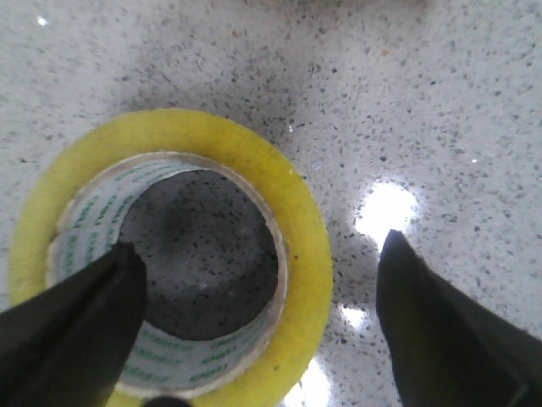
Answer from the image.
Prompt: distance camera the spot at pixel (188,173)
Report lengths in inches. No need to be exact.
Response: 7 in

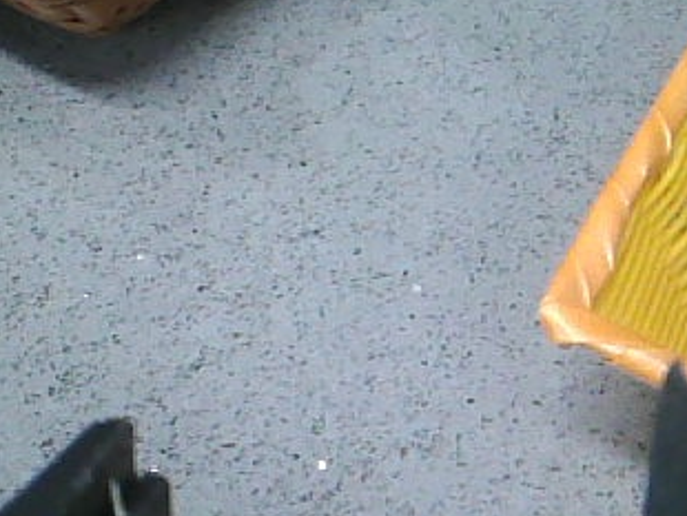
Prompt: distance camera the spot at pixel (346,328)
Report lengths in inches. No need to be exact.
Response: 15 in

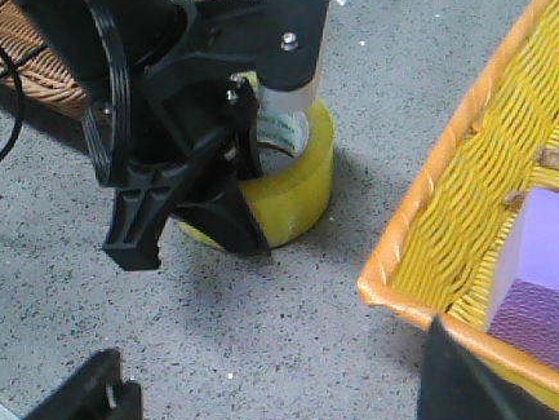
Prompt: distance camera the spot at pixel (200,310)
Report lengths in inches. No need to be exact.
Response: 14 in

